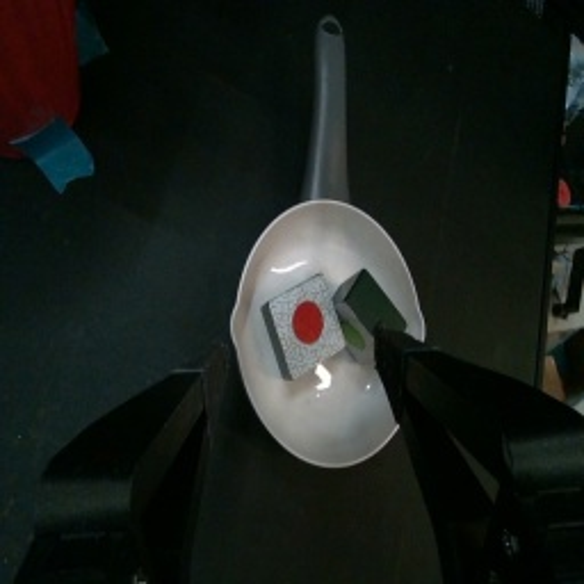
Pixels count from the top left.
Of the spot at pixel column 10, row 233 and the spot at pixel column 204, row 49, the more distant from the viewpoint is the spot at pixel column 204, row 49.
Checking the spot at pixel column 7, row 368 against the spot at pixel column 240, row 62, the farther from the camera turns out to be the spot at pixel column 240, row 62.
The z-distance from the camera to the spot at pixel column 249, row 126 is three hundred forty-nine millimetres.
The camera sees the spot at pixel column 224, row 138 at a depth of three hundred forty millimetres.
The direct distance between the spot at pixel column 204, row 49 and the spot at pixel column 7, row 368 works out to two hundred sixty-eight millimetres.
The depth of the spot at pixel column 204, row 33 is three hundred forty-six millimetres.
